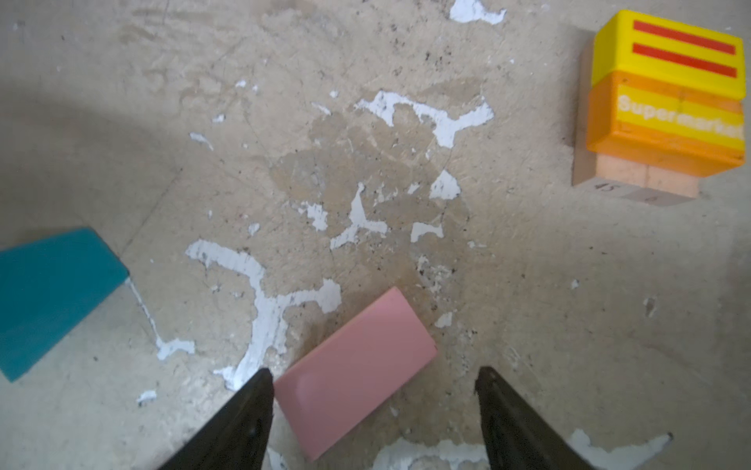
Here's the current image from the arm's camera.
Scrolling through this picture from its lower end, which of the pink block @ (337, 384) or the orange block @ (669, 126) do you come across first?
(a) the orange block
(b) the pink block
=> (b) the pink block
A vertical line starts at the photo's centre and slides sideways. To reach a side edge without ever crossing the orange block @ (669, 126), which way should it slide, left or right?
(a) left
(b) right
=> (a) left
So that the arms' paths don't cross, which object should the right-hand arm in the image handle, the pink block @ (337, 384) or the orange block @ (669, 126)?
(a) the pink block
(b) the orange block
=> (b) the orange block
